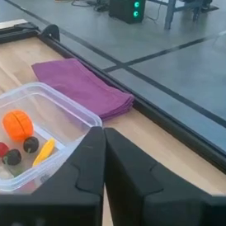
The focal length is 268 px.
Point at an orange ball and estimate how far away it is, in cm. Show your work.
Location: (17, 125)
Edges: (6, 131), (31, 118)
Span in the image = √((31 − 6)² + (131 − 118)²) = 28 px
Real span ≈ 4.3 cm
Depth = focal length × real span / span in the image = 268 × 4.3 / 28 = 41.2 cm
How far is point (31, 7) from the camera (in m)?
4.077
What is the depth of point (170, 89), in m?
2.196
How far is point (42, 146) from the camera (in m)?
0.426
